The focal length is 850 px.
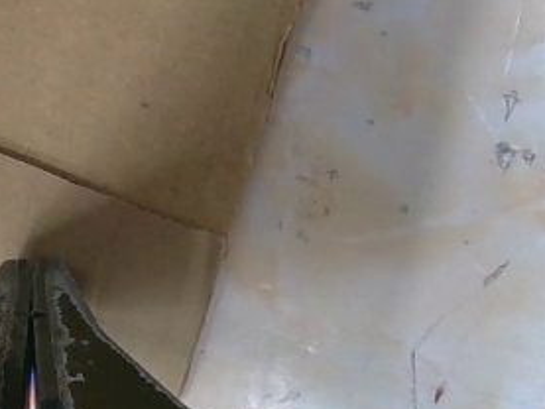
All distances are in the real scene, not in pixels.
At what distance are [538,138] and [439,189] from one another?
0.046 ft

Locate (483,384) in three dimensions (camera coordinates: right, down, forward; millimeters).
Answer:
(30, 27, 139)

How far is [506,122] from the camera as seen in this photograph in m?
0.120

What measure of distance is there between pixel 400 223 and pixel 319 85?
0.023 meters

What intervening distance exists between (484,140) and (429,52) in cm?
1.4

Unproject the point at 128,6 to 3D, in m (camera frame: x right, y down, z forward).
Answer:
(-0.021, -0.029, 0.122)

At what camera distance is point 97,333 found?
0.107 meters

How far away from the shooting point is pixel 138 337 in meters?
0.149

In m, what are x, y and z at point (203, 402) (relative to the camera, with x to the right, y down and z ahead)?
(-0.013, 0.035, 0.154)

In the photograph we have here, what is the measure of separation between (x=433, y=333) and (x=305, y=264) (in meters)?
0.021

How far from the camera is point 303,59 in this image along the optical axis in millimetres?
122

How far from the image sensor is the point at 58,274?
0.131m

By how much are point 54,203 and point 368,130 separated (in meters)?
0.053

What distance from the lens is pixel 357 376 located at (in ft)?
0.471

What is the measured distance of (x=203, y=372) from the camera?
15.1 centimetres

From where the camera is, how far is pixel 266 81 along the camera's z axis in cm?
12.4

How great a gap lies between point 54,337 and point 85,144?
0.135 feet

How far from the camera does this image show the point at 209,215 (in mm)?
135
